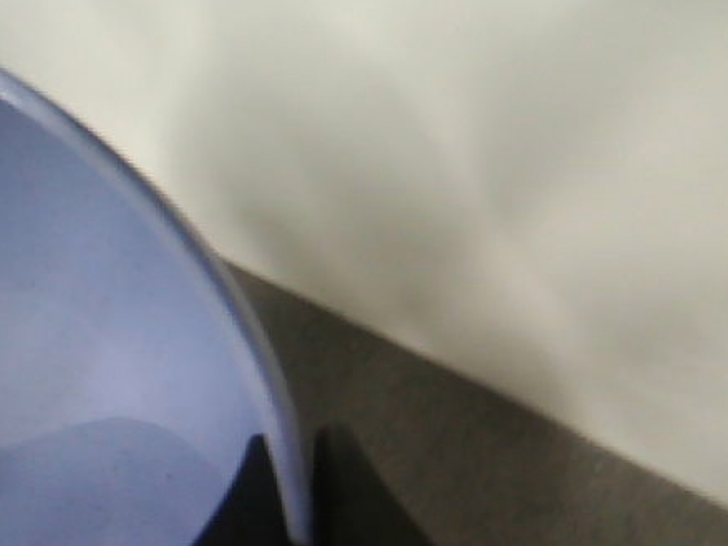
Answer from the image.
Give the depth of the point at (277, 228) relative to the camera. Give it in centimetres. Digits only. Answer: 44.4
The point at (387, 131) and the point at (504, 24): which is further from the camera? Answer: point at (387, 131)
For this image, determine the depth of the point at (199, 445). Give it in centimetres. Digits only. Answer: 13.4
